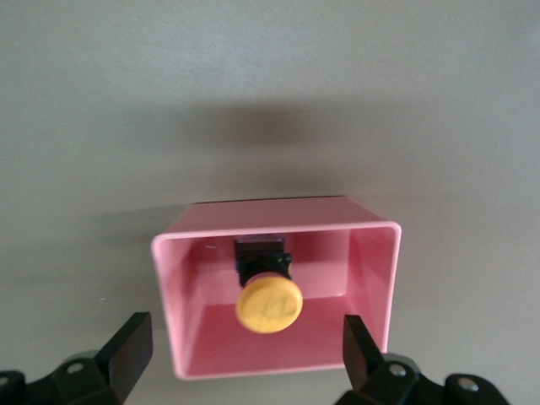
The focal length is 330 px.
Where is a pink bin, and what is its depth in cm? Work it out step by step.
Location: (278, 215)
Endpoints: (160, 294), (394, 276)
Size in pixels = √((394 − 160)² + (294 − 276)²) = 235 px
Physical size ≈ 14.3 cm
Distance from the camera = focal length × physical size ÷ size in pixels = 330 × 14.3 ÷ 235 = 20.1 cm
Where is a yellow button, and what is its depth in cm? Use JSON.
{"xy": [268, 304], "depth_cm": 18.9}
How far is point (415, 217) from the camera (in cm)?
26.9
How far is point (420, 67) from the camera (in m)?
0.229
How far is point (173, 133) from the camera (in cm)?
23.2
